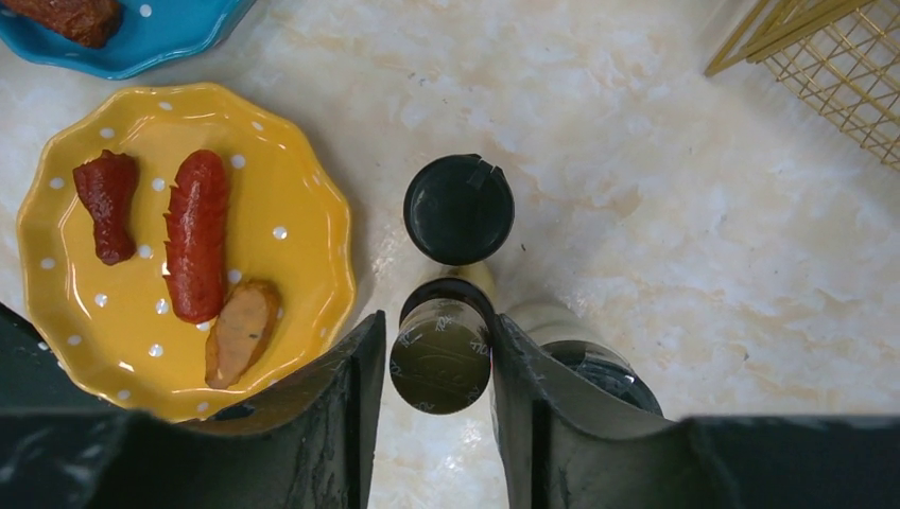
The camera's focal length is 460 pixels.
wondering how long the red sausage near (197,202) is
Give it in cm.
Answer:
Approximately 9.3 centimetres
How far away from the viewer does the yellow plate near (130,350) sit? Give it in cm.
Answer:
Approximately 27.7 centimetres
